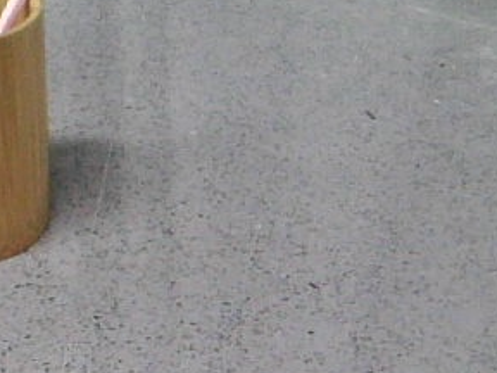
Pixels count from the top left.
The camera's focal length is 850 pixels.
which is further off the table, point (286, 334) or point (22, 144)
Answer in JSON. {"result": "point (22, 144)"}
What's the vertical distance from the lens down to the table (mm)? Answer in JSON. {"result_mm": 314}
